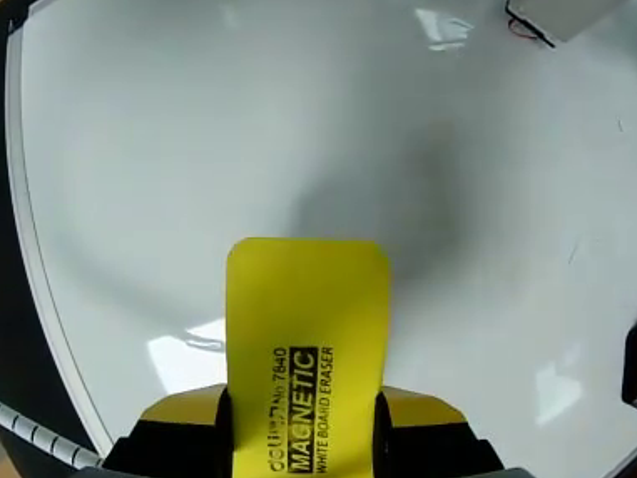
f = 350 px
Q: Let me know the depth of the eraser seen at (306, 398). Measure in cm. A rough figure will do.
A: 9
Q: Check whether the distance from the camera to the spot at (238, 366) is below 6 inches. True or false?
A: True
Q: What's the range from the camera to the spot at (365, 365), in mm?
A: 93
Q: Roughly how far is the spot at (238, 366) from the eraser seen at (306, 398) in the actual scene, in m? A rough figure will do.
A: 0.02
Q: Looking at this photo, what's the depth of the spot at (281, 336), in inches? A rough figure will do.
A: 4
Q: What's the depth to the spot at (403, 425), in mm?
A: 79
